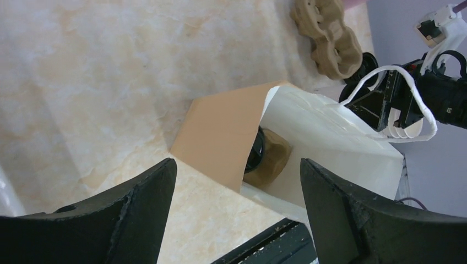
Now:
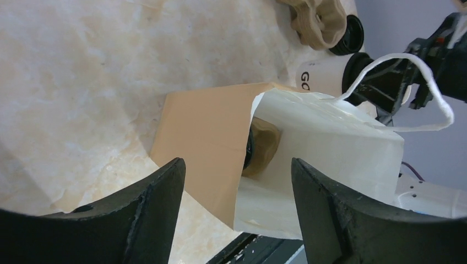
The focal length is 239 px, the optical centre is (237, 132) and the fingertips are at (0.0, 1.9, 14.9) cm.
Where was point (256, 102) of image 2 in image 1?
[269, 96]
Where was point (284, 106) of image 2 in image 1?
[294, 115]
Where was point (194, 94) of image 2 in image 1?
[216, 97]
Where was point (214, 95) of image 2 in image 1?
[233, 95]
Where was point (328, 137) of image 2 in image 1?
[334, 153]
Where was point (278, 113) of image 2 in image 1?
[289, 124]
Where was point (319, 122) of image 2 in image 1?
[326, 136]
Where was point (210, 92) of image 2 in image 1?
[230, 94]
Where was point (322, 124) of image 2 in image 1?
[329, 138]
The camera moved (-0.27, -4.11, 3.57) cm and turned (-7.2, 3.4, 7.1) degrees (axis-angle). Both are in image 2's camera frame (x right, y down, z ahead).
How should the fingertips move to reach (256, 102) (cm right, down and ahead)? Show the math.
Same point in image 1: (269, 96)
Lens distortion: small
Corrected for the turn = (269, 96) rotated by (7.2, -3.4, -7.1) degrees = (249, 62)
Shift in y = 62 − 102 = -40 px
Pixels from centre = 62 − 132 = -70 px
Depth = (focal length × move down − pixels from centre × move ahead) / shift = (239 × (-4.11) − (-70) × 3.57) / (-40) = (-982.29 − (-249.9)) / (-40) = -732.39 / (-40) = 18.3 cm
Right of the camera = (x − centre x) × depth / focal length = (256 − 237) × 18.3 / 239 = 1.5 cm
Down from the camera = (y − centre y) × depth / focal length = (102 − 132) × 18.3 / 239 = -2.3 cm
Offset = (right, down, depth) − fingertips = (1.5, -2.3, 18.3) − (0.0, 1.9, 14.9) = (1.5, -4.2, 3.4) cm
Between the fingers? no
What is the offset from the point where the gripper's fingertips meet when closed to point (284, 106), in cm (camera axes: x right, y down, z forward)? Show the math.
Same point in image 1: (294, 115)
Lens distortion: small
Corrected for the turn = (294, 115) rotated by (7.2, -3.4, -7.1) degrees = (276, 79)
Shift in y = 79 − 106 = -27 px
Pixels from centre = 79 − 132 = -53 px
Depth = (focal length × move down − pixels from centre × move ahead) / shift = (239 × (-4.11) − (-53) × 3.57) / (-27) = (-982.29 − (-189.21)) / (-27) = -793.08 / (-27) = 29.4 cm
Right of the camera = (x − centre x) × depth / focal length = (284 − 237) × 29.4 / 239 = 5.8 cm
Down from the camera = (y − centre y) × depth / focal length = (106 − 132) × 29.4 / 239 = -3.2 cm
Offset = (right, down, depth) − fingertips = (5.8, -3.2, 29.4) − (0.0, 1.9, 14.9) = (5.8, -5.1, 14.5) cm
Between the fingers? no
